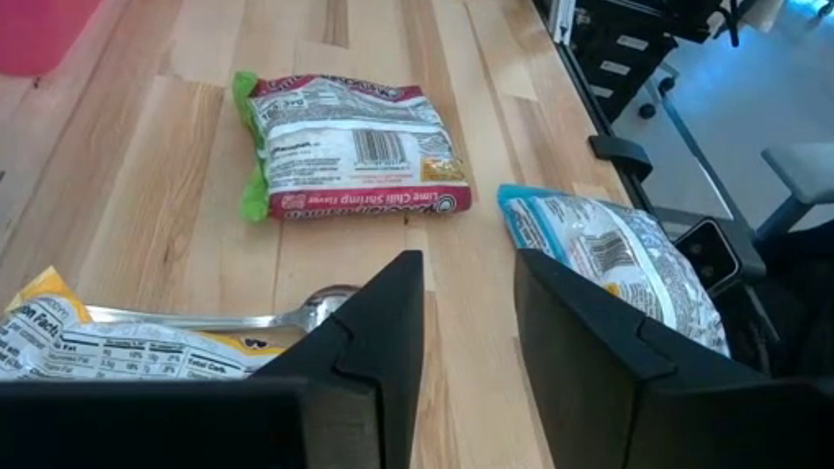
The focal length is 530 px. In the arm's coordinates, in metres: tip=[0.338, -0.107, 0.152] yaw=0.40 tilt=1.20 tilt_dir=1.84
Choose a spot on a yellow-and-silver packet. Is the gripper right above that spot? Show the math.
Yellow-and-silver packet: pixel (66, 348)
Where the gripper would land: below the picture
Gap right in the picture ≈ -0.106 m
Gap up in the picture ≈ 0.030 m
Picture right, in the arm's axes = (cos(yaw), sin(yaw)) = (cos(0.40), sin(0.40)) = (0.921, 0.389)
Picture up, in the arm's axes = (-sin(yaw), cos(yaw)) = (-0.389, 0.921)
Move = gap right * picture right + gap up * picture up = -0.106 * (0.921, 0.389) + 0.030 * (-0.389, 0.921) = (-0.109, -0.014) m
Target = tip + move = (0.338, -0.107) + (-0.109, -0.014) = (0.229, -0.121) m
Length of the move = sqrt((-0.109)^2 + (-0.014)^2) = 0.110 m
Lined up (within 0.02 m)? 0.110 >= 0.02, so no
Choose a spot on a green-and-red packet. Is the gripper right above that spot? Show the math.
Green-and-red packet: pixel (347, 149)
Where the gripper would land: below the picture
Gap right in the picture ≈ -0.022 m
Gap up in the picture ≈ 0.167 m
Picture right, in the arm's axes = (cos(yaw), sin(yaw)) = (cos(0.40), sin(0.40)) = (0.921, 0.389)
Picture up, in the arm's axes = (-sin(yaw), cos(yaw)) = (-0.389, 0.921)
Move = gap right * picture right + gap up * picture up = -0.022 * (0.921, 0.389) + 0.167 * (-0.389, 0.921) = (-0.085, 0.145) m
Target = tip + move = (0.338, -0.107) + (-0.085, 0.145) = (0.253, 0.038) m
Length of the move = sqrt((-0.085)^2 + 0.145^2) = 0.168 m
Lined up (within 0.02 m)? 0.168 >= 0.02, so no
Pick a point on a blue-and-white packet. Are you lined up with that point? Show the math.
Blue-and-white packet: pixel (620, 257)
Where the gripper would land: below the picture
Gap right in the picture ≈ 0.146 m
Gap up in the picture ≈ 0.133 m
Picture right, in the arm's axes = (cos(yaw), sin(yaw)) = (cos(0.40), sin(0.40)) = (0.921, 0.389)
Picture up, in the arm's axes = (-sin(yaw), cos(yaw)) = (-0.389, 0.921)
Move = gap right * picture right + gap up * picture up = 0.146 * (0.921, 0.389) + 0.133 * (-0.389, 0.921) = (0.083, 0.179) m
Target = tip + move = (0.338, -0.107) + (0.083, 0.179) = (0.421, 0.072) m
Length of the move = sqrt(0.083^2 + 0.179^2) = 0.197 m
Lined up (within 0.02 m)? 0.197 >= 0.02, so no
